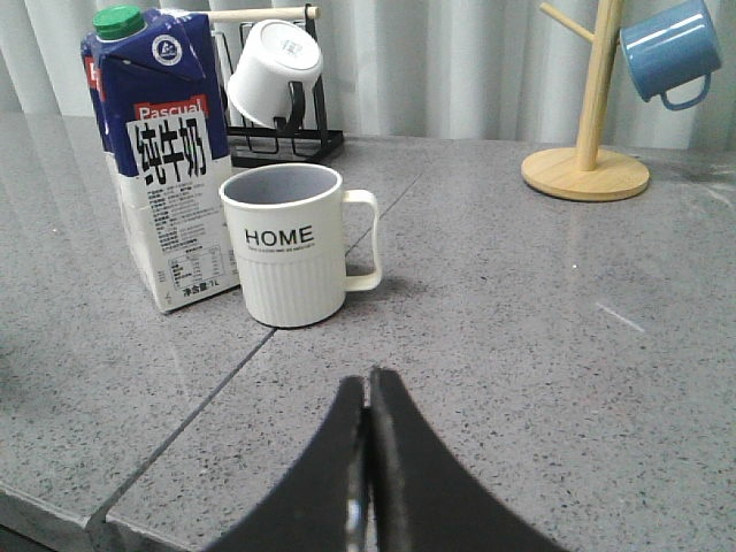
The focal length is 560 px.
what depth is the spot at pixel (250, 466) at
Report lengths in cm. No need to be exact.
The spot at pixel (250, 466) sits about 29 cm away.
Which is nearer to the camera, would you say: the spot at pixel (403, 255) or the spot at pixel (570, 331)?
The spot at pixel (570, 331) is closer.
From this vantage point, how far off is the spot at pixel (25, 50)? Report lengths in cm. No need to be exact.
103 cm.
Where along the depth axis is the spot at pixel (534, 145), counting from the camera? Report lengths in cm. No need to be exact.
The depth is 72 cm.
If you measured straight from the spot at pixel (403, 191) to the spot at pixel (534, 145) with a ruler, what would you get? Report lengths in cm. No need to be exact.
I get 22 cm.
